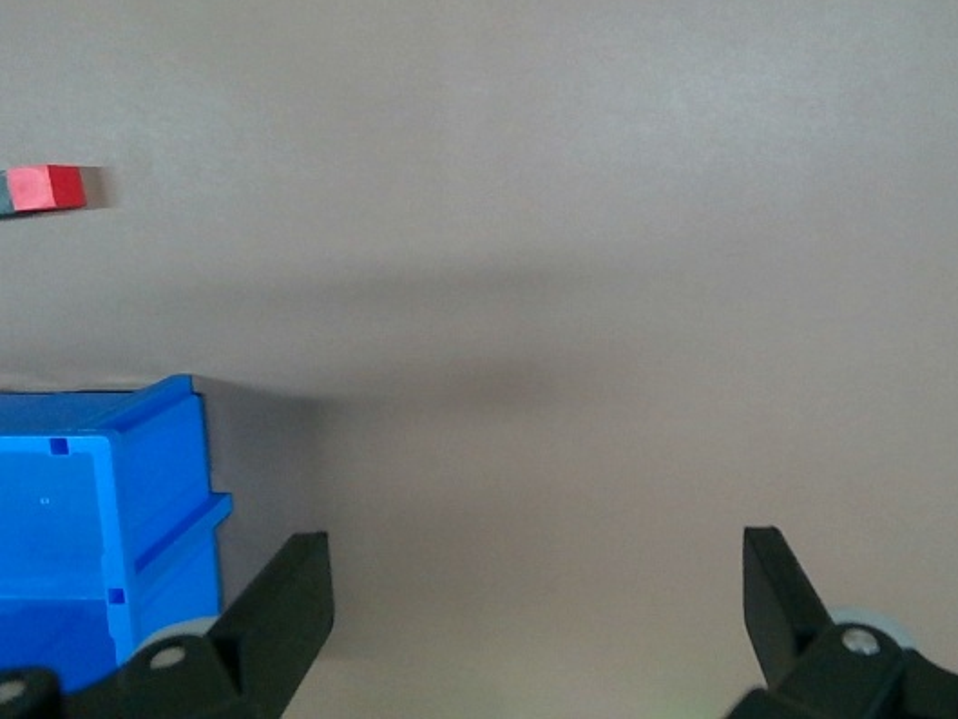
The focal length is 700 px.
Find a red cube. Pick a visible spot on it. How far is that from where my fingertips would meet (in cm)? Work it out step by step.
Where the fingertips would meet: pixel (537, 542), depth: about 16.4 cm
Red cube: pixel (53, 187), depth: about 56.7 cm
Forward = object depth - fingertip depth = 56.7 - 16.4 = 40.3 cm
Right of the fingertips: about -42.3 cm
Down from the fingertips: about -14.1 cm
Distance = sqrt(forward^2 + right^2 + down^2) = sqrt(40.3^2 + (-42.3)^2 + (-14.1)^2) = 60.1 cm
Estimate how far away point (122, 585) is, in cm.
50.6
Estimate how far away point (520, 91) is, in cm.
58.4
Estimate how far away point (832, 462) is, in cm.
63.1
